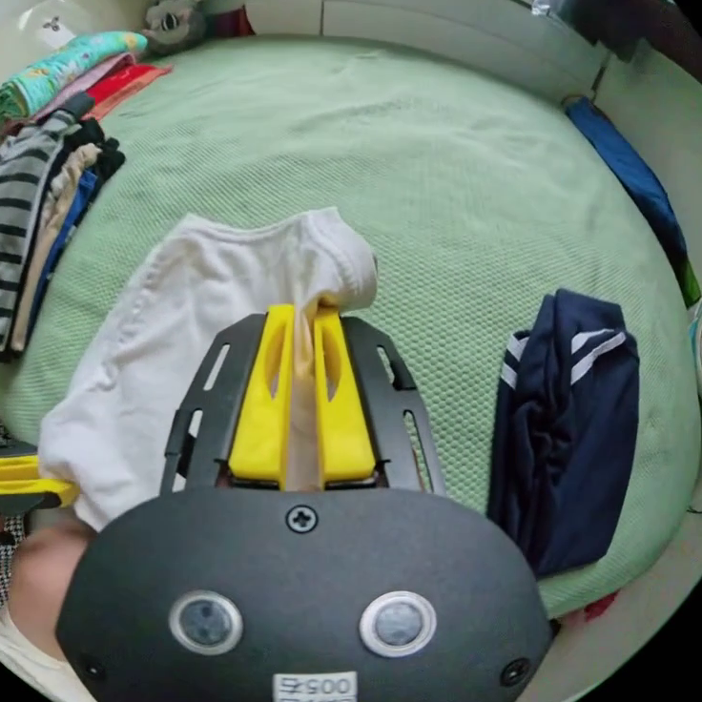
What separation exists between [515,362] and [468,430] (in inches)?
2.90

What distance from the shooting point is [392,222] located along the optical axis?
0.274 m

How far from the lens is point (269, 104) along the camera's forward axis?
1.162ft

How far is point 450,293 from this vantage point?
24.8 cm

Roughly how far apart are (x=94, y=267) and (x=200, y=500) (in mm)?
359

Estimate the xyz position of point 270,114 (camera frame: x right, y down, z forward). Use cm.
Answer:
(-12.9, -41.4, 33.8)

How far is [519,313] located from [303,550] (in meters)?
0.287

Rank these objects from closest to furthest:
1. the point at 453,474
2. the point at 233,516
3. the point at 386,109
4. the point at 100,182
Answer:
the point at 233,516
the point at 453,474
the point at 100,182
the point at 386,109

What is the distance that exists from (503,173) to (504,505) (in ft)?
1.493

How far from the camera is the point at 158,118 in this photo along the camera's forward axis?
0.331 metres

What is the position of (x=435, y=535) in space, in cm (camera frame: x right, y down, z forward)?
(1.9, 3.9, 4.8)

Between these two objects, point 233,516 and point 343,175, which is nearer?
point 233,516

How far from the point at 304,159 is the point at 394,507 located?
0.384 meters

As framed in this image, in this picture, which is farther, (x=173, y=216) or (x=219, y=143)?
(x=219, y=143)

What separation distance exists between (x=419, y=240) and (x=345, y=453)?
25.8cm

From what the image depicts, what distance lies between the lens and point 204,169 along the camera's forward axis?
0.279m

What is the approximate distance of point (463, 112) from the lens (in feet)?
1.398

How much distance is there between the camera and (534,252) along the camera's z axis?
0.283 meters

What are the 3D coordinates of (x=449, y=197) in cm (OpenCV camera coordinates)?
(13.4, -19.1, 29.8)

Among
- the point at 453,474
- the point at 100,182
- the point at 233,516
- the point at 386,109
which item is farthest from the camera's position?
the point at 386,109

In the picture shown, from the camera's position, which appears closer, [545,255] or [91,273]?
[91,273]

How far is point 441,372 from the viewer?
225 mm

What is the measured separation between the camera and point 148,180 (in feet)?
0.873
